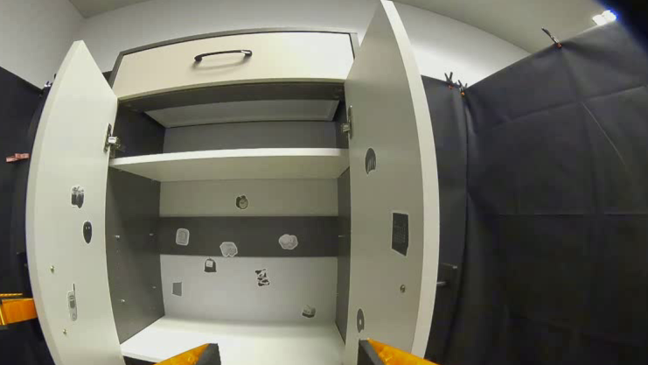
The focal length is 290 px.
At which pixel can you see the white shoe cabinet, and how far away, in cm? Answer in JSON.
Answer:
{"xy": [239, 161], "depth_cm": 48.2}

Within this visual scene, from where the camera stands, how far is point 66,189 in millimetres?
280

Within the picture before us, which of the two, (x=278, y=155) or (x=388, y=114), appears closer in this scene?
(x=388, y=114)

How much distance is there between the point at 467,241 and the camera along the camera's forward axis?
100.5cm

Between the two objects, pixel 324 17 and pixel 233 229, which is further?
pixel 324 17

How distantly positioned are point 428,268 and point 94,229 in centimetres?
49.3

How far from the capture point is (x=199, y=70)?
435 millimetres

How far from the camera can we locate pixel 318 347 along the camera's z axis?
50.2 cm

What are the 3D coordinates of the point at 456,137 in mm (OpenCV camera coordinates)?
(551, -223, 1058)

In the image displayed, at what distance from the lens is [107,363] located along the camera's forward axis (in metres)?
0.279

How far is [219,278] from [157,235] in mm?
213

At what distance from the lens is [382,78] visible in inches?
11.17

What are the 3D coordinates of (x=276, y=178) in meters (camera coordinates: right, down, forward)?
(-0.117, -0.013, 0.690)

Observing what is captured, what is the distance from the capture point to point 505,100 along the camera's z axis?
85.5 centimetres

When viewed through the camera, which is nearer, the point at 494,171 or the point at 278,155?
the point at 278,155

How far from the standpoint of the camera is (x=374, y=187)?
326 millimetres

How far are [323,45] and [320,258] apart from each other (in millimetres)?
570

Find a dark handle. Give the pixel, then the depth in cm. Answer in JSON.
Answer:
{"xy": [223, 54], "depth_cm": 44.9}

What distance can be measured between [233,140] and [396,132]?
1.783ft
